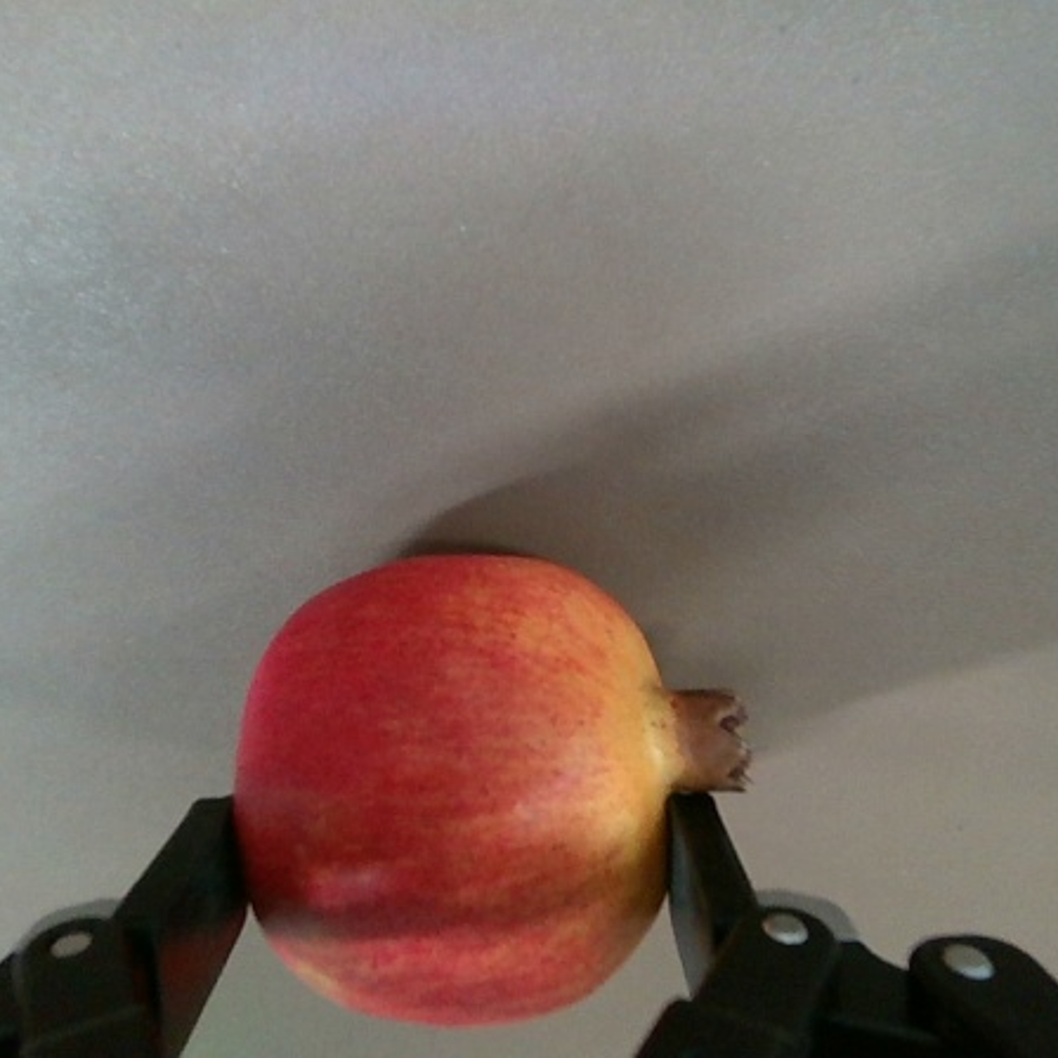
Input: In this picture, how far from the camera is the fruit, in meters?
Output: Around 0.125 m
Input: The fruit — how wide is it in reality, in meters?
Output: Around 0.073 m
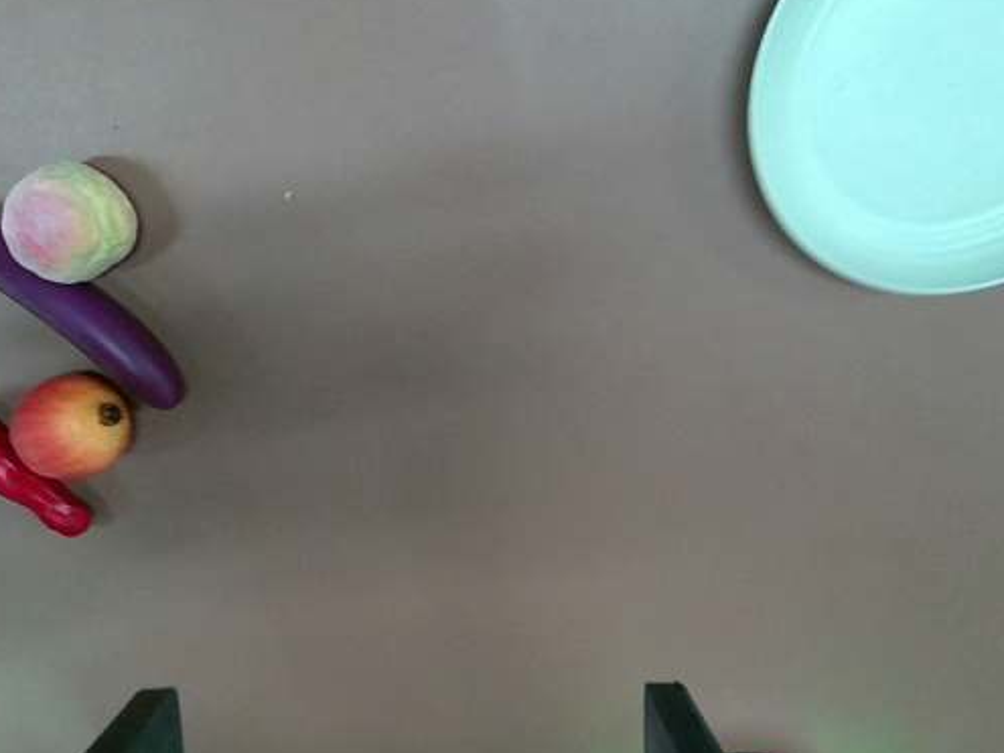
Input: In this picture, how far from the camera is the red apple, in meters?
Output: Around 0.550 m
